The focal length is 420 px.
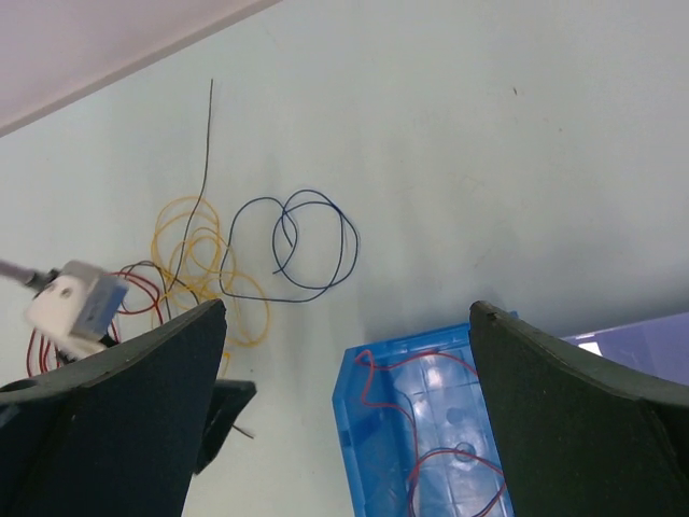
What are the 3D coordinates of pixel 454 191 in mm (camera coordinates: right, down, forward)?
(108, -72, 431)

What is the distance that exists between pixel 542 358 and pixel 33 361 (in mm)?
690

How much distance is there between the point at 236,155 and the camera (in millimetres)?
524

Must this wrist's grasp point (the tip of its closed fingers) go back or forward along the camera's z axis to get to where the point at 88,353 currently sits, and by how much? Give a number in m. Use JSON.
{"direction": "forward", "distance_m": 0.119}

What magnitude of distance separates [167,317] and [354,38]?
0.407 meters

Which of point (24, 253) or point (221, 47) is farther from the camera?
point (24, 253)

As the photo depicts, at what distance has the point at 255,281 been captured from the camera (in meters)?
0.486

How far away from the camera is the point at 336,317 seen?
0.449 m

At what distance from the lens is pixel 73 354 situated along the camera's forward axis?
280 mm

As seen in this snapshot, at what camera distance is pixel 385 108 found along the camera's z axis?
470mm

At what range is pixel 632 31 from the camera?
0.402m

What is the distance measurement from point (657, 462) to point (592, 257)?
0.369 metres

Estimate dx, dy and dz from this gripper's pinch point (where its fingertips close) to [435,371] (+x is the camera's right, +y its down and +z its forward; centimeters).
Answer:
(8.4, 8.9, 25.6)

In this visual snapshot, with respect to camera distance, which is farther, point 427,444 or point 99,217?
point 99,217

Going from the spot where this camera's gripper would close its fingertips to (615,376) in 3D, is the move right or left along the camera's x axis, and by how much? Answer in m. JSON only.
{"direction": "right", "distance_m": 0.053}

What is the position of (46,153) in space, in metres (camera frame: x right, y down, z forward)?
(-0.464, -0.165, 0.639)

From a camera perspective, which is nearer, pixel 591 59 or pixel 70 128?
pixel 591 59

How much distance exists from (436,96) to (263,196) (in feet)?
0.744

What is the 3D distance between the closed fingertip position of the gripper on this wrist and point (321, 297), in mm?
311

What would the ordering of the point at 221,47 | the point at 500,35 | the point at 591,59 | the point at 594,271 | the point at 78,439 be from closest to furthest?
the point at 78,439 → the point at 594,271 → the point at 591,59 → the point at 500,35 → the point at 221,47

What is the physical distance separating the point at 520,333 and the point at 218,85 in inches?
21.87

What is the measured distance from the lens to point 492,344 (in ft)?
0.414

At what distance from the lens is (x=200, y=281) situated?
20.07 inches

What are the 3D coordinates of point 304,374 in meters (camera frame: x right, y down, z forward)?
(-0.048, 0.121, 0.450)

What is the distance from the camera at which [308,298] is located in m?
0.462

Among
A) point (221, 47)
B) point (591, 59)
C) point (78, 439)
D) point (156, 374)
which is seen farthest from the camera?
point (221, 47)

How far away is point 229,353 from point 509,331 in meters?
0.420
